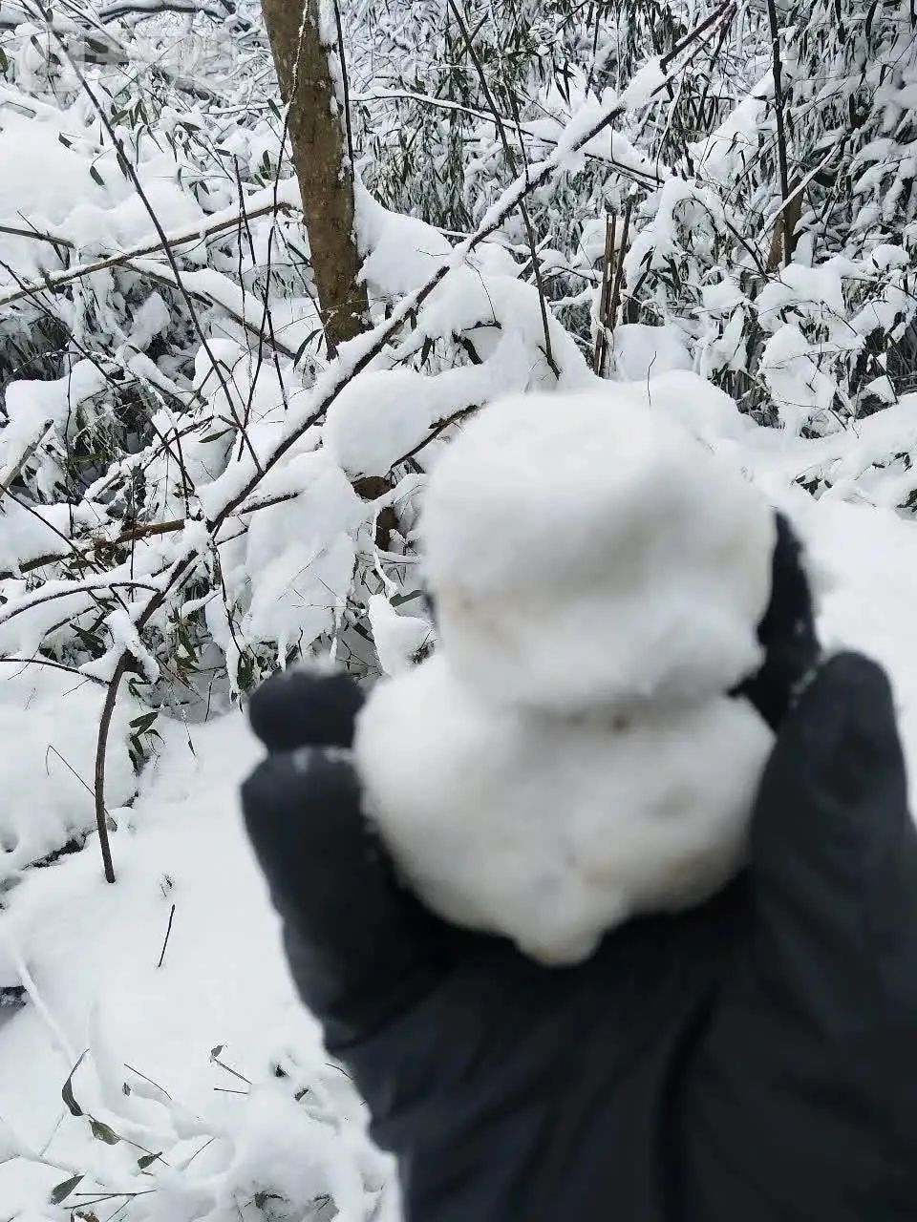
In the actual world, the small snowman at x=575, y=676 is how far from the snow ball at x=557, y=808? 0.027m
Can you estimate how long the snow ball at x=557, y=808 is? 0.068m
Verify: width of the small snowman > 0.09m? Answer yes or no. no
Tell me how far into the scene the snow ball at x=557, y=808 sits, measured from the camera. 0.190m
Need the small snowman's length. 0.099m
